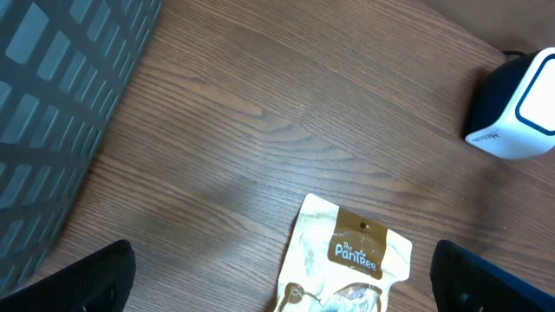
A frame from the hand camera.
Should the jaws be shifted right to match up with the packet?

Yes.

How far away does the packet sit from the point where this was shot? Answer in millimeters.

316 millimeters.

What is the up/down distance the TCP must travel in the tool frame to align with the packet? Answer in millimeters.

Down 168 millimeters.

